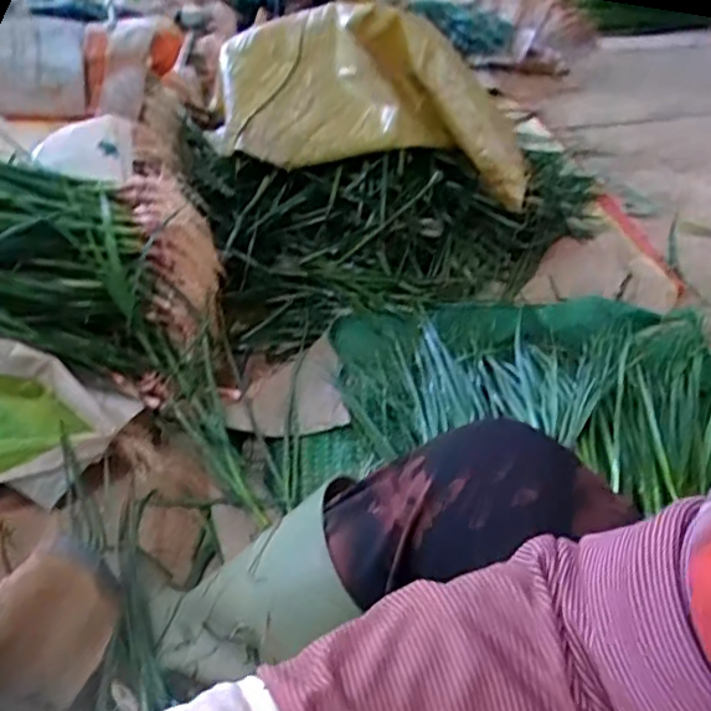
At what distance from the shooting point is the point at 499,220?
1075 mm

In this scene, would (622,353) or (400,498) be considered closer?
(400,498)

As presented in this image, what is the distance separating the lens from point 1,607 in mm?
538

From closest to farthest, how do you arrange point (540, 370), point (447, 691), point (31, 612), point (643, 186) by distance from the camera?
1. point (447, 691)
2. point (31, 612)
3. point (540, 370)
4. point (643, 186)

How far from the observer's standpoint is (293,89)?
107.3 cm

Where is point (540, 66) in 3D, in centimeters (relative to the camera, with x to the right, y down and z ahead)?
(45.0, -70.4, 170.8)

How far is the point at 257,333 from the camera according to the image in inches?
42.12

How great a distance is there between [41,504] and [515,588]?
71.6 centimetres

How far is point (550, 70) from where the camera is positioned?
173.1 cm

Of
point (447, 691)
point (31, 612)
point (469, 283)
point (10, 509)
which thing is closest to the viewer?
point (447, 691)

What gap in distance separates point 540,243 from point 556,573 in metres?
0.978

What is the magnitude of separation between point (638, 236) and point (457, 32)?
2.179ft

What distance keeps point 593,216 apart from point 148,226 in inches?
32.18

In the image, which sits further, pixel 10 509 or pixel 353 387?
pixel 353 387

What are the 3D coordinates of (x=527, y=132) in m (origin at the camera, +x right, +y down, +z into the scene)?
(0.355, -0.460, 1.442)

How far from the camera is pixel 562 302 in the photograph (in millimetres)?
1086

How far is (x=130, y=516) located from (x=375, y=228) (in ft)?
1.809

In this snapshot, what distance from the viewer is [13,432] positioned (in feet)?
2.665

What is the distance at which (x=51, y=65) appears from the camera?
113.0cm

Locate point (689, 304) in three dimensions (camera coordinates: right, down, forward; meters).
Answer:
(0.513, -0.078, 1.077)

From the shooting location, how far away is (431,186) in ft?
3.522

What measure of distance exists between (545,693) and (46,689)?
44.9 centimetres

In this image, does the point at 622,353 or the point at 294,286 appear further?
the point at 294,286
